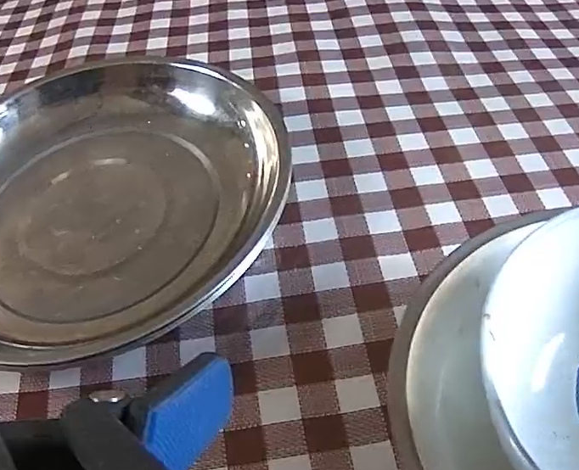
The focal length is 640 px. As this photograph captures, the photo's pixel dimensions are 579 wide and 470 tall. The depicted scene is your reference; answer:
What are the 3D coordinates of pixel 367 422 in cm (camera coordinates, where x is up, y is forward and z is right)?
(-7.2, 23.7, 2.8)

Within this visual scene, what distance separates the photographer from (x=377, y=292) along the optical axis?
28.0cm

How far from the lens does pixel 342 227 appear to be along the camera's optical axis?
31.0 centimetres

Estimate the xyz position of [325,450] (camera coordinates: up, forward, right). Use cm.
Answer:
(-8.1, 22.9, 1.2)

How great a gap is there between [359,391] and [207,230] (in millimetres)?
113

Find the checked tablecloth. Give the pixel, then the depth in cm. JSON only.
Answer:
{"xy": [452, 47], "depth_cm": 43.0}

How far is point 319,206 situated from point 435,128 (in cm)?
9.5

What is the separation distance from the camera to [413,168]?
0.34 metres

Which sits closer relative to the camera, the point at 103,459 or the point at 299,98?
the point at 103,459

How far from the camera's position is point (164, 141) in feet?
1.17

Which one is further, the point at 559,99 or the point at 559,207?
the point at 559,99

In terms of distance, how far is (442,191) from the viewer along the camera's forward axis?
1.059 feet

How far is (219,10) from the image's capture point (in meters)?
0.49

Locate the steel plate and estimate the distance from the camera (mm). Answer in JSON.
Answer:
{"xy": [91, 212], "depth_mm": 329}

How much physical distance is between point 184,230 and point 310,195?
0.07 metres

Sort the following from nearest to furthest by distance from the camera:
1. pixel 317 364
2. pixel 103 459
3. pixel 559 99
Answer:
pixel 103 459 → pixel 317 364 → pixel 559 99

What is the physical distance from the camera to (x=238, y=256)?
261mm

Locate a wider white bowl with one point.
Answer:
[443,403]

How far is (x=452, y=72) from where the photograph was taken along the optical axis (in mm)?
406
